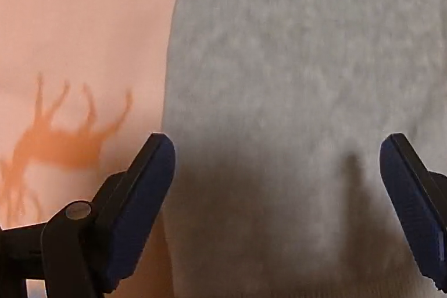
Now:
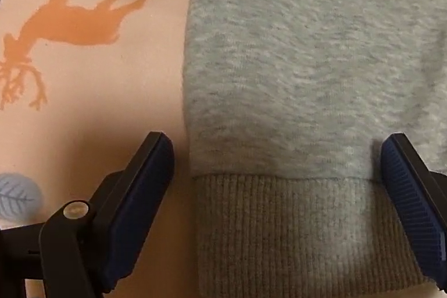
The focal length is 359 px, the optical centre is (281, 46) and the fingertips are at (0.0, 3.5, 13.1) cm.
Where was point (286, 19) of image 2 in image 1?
[254, 140]
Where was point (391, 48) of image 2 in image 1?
[360, 153]
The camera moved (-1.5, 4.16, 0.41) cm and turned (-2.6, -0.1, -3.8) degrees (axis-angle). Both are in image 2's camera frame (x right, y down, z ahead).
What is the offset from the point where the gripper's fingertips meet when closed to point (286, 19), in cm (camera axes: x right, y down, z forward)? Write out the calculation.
Match in image 1: (254, 140)
Lens distortion: small
Without the rotation = (254, 140) rotated by (2.6, 0.1, 3.8) degrees = (249, 121)
Shift in y = 121 - 19 = 102 px
Pixels from centre = 121 - 46 = 75 px
Depth = (focal length * move down - pixels from centre * move ahead) / shift = (359 * 4.16 - 75 * 0.41) / 102 = (1493.44 - 30.75) / 102 = 1462.69 / 102 = 14.3 cm
Right of the camera = (x - centre x) * depth / focal length = (286 - 281) * 14.3 / 359 = 0.2 cm
Down from the camera = (y - centre y) * depth / focal length = (19 - 46) * 14.3 / 359 = -1.1 cm
Offset = (right, down, depth) - fingertips = (0.2, -1.1, 14.3) - (0.0, 3.5, 13.1) = (0.2, -4.6, 1.2) cm
Is that point where the fingertips would close? no
